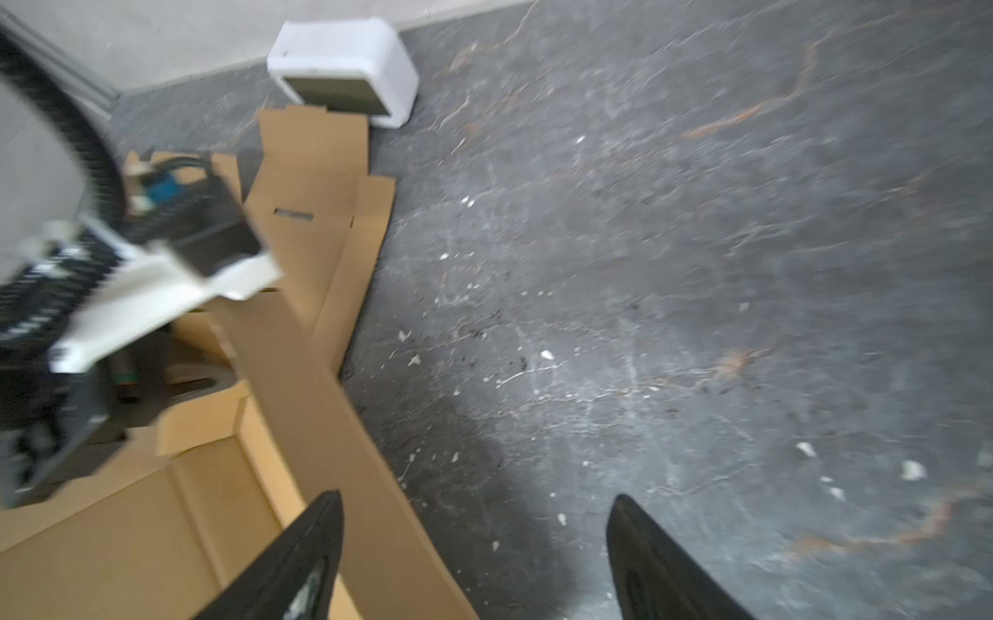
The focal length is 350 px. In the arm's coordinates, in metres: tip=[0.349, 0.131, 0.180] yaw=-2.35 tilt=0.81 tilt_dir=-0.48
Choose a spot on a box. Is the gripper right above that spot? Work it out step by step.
Box: at (163, 505)
Spot straight below the gripper: (541, 455)
Gap right in the image ≈ -0.255 m
Gap up in the image ≈ -0.028 m
Image right, in the arm's axes = (cos(yaw), sin(yaw)) = (cos(-2.35), sin(-2.35)) = (-0.703, -0.711)
Image up, in the arm's axes = (-sin(yaw), cos(yaw)) = (0.711, -0.703)
Move = gap right × image right + gap up × image up = -0.255 × (-0.703, -0.711) + (-0.028) × (0.711, -0.703) = (0.159, 0.201) m
New position = tip + move = (0.349, 0.131) + (0.159, 0.201) = (0.508, 0.332) m
Length of the move = √(0.159² + 0.201²) = 0.256 m
Lined up (within 0.02 m)? 0.256 ≥ 0.02, so no
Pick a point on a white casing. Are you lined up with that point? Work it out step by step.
White casing: at (357, 48)
Spot straight below the gripper: (541, 455)
Gap right in the image ≈ -0.127 m
Gap up in the image ≈ 0.311 m
Image right, in the arm's axes = (cos(yaw), sin(yaw)) = (cos(-2.35), sin(-2.35)) = (-0.703, -0.711)
Image up, in the arm's axes = (-sin(yaw), cos(yaw)) = (0.711, -0.703)
Move = gap right × image right + gap up × image up = -0.127 × (-0.703, -0.711) + 0.311 × (0.711, -0.703) = (0.310, -0.128) m
New position = tip + move = (0.349, 0.131) + (0.310, -0.128) = (0.659, 0.003) m
Length of the move = √(0.310² + (-0.128)²) = 0.335 m
Lined up (within 0.02 m)? 0.335 ≥ 0.02, so no
